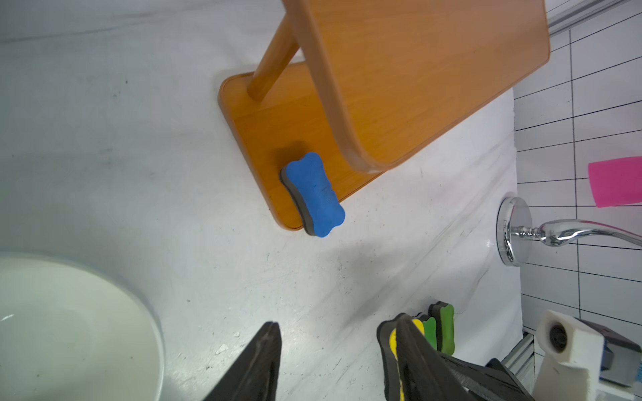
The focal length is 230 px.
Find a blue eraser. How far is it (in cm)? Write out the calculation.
Position in the image: (304, 178)
Opposite edges: (297, 161), (330, 230)
Size in pixels = √((330 − 297)² + (230 − 161)²) = 76 px
True size ≈ 6.8 cm
Depth = focal length × true size ÷ size in pixels = 230 × 6.8 ÷ 76 = 20.6 cm
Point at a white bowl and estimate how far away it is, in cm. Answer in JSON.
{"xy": [81, 343], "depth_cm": 14.2}
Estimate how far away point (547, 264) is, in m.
0.571
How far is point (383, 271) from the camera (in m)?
0.294
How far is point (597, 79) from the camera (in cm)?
49.4
